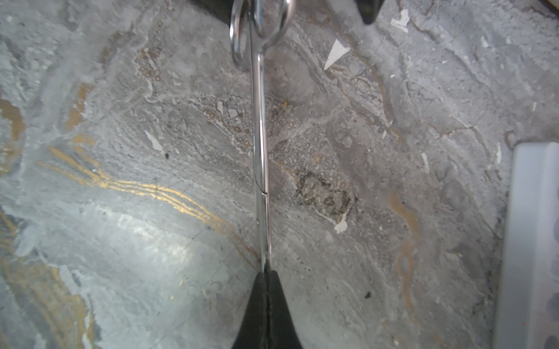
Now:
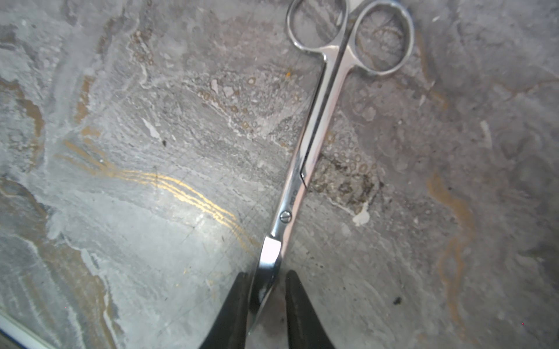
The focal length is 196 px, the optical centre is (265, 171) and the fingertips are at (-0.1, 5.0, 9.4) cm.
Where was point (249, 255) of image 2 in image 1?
[246, 263]
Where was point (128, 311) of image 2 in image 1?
[113, 330]
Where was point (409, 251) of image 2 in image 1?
[376, 252]
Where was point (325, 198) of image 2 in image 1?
[313, 210]
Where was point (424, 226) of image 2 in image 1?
[386, 232]
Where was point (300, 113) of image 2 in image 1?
[294, 137]
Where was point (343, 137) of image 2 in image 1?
[327, 159]
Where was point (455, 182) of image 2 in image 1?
[407, 198]
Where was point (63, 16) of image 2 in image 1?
[62, 20]
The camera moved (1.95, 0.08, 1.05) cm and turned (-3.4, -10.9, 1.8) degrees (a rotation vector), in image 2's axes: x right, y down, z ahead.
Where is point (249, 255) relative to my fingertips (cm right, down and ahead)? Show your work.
Same point in image 1: (246, 263)
Lens distortion: small
Without the rotation = (246, 263) rotated by (3.4, 10.9, -1.8) degrees = (286, 249)
Shift in x = 286 - 249 = 37 px
Pixels from centre = 286 - 265 = 21 px
Depth = (focal length × move right - pixels from centre × move ahead) / shift = (196 × 1.95 - 21 × 1.05) / 37 = (382.2 - 22.05) / 37 = 360.15 / 37 = 9.7 cm
Right of the camera ≈ -0.8 cm
Down from the camera ≈ 4.0 cm
From the fingertips = (right, down, depth) - fingertips = (-0.8, 4.0, 9.7) - (-0.1, 5.0, 9.4) = (-0.7, -1.0, 0.3) cm
Between the fingers? maybe
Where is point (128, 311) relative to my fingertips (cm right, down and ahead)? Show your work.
Same point in image 1: (113, 330)
Lens distortion: small
Without the rotation = (113, 330) rotated by (3.4, 10.9, -1.8) degrees = (174, 299)
Shift in x = 174 - 128 = 46 px
Pixels from centre = 174 - 265 = -91 px
Depth = (focal length × move right - pixels from centre × move ahead) / shift = (196 × 1.95 - (-91) × 1.05) / 46 = (382.2 - (-95.55)) / 46 = 477.75 / 46 = 10.4 cm
Right of the camera ≈ -7.3 cm
Down from the camera ≈ 7.0 cm
From the fingertips = (right, down, depth) - fingertips = (-7.3, 7.0, 10.4) - (-0.1, 5.0, 9.4) = (-7.2, 2.0, 1.0) cm
Between the fingers? no
